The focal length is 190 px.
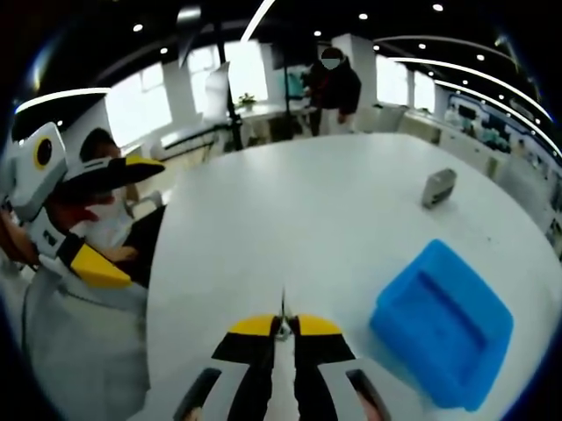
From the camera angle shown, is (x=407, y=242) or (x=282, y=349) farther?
(x=407, y=242)

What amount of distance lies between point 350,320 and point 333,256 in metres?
0.090

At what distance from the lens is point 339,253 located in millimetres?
236

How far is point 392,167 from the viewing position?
0.435 m

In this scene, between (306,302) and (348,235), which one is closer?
(306,302)

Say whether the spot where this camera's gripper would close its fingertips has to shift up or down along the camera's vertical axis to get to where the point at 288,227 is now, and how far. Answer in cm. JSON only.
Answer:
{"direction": "up", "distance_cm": 5.6}

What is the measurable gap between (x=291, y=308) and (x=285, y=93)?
1810mm

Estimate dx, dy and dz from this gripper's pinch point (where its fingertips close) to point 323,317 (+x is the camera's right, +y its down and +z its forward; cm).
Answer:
(3.7, 3.4, 4.6)

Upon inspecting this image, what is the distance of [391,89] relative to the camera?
11.112ft

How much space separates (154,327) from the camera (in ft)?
0.528

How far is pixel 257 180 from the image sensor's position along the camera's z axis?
0.420 meters

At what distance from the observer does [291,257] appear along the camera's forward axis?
0.784ft

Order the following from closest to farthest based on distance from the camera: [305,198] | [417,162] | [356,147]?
1. [305,198]
2. [417,162]
3. [356,147]

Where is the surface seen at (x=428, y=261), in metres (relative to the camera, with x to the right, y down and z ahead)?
(0.175, 0.046, 0.171)

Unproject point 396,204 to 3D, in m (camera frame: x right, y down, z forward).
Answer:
(0.214, -0.036, 0.306)

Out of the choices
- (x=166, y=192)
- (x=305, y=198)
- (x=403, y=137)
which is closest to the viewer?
(x=305, y=198)

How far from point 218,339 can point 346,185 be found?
355mm

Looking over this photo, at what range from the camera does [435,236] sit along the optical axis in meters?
0.234

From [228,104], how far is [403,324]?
34.30 inches

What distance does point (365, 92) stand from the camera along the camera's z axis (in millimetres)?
2991

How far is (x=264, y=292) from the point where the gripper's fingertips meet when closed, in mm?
82

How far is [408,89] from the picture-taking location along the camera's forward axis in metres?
3.425

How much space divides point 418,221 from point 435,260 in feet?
0.413

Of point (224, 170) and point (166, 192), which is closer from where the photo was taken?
point (224, 170)

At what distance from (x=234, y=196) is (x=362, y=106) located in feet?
13.584

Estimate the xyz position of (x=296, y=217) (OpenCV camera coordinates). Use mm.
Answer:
(20, -11, 302)

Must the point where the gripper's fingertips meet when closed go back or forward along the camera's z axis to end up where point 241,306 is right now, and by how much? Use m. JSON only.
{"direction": "forward", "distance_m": 0.063}
